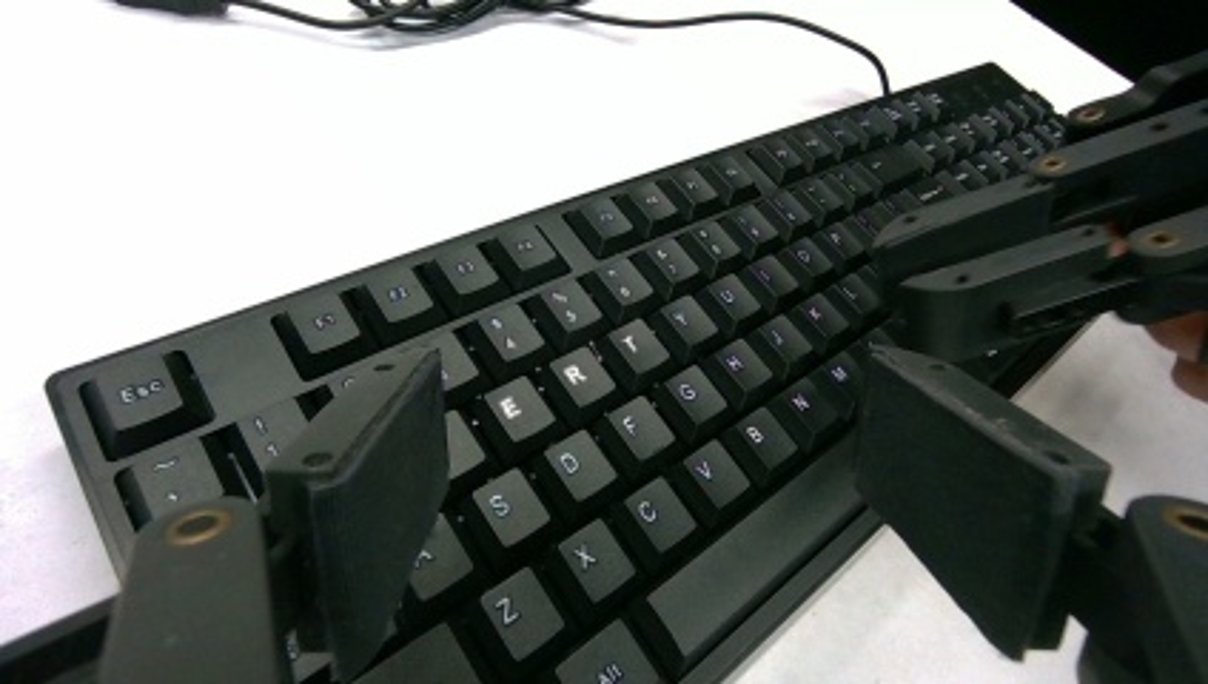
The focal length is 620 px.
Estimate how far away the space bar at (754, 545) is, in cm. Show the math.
True size ≈ 1.7 cm
Edge pixels: (737, 524), (783, 582)
Apparent size = √((783 − 737)² + (582 − 524)²) = 74 px
Depth = focal length × true size / apparent size = 620 × 1.7 / 74 = 14.2 cm
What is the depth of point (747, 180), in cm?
21.5
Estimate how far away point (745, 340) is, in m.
0.176
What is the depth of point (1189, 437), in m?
0.235
